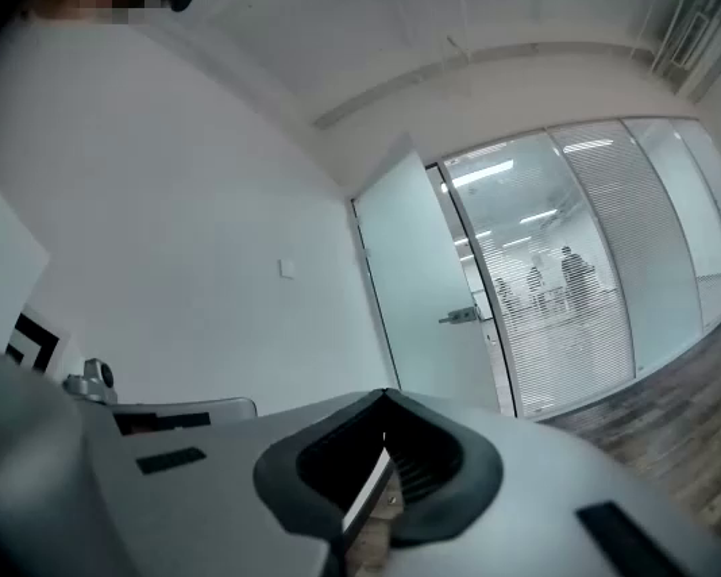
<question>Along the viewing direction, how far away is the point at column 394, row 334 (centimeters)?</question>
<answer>158.8</answer>
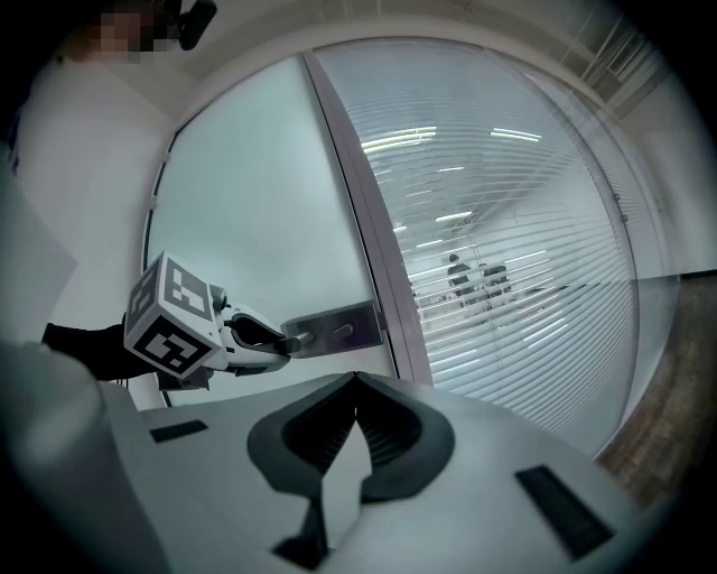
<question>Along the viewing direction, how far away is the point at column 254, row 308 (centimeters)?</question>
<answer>33.6</answer>
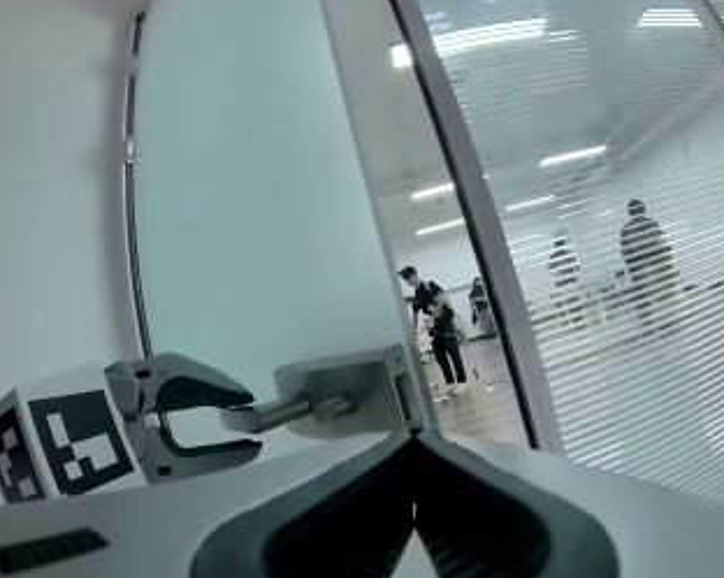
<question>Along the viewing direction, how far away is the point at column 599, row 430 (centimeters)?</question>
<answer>66.5</answer>
